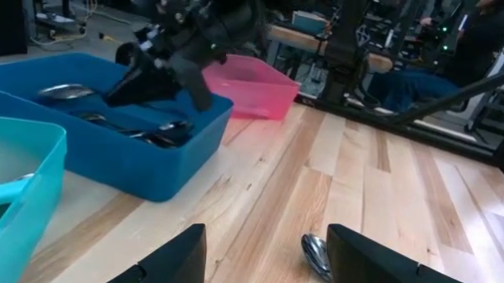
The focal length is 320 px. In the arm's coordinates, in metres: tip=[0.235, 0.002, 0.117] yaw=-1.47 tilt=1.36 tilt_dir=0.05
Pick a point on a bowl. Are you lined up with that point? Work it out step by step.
Bowl: at (318, 256)
Where the gripper would land if lowered vertically: below the image
Offset right in the image ~ 0.091 m
Offset up in the image ~ 0.124 m
Image right, in the arm's axes = (cos(yaw), sin(yaw)) = (cos(-1.47), sin(-1.47)) = (0.101, -0.995)
Image up, in the arm's axes = (-sin(yaw), cos(yaw)) = (0.995, 0.101)
Move = offset right * image right + offset up * image up = 0.091 * (0.101, -0.995) + 0.124 * (0.995, 0.101) = (0.133, -0.078) m
Target = tip + move = (0.235, 0.002) + (0.133, -0.078) = (0.368, -0.076) m
Distance to move = sqrt(0.133**2 + (-0.078)**2) = 0.154 m
Lined up (within 0.02 m)? 0.154 >= 0.02, so no
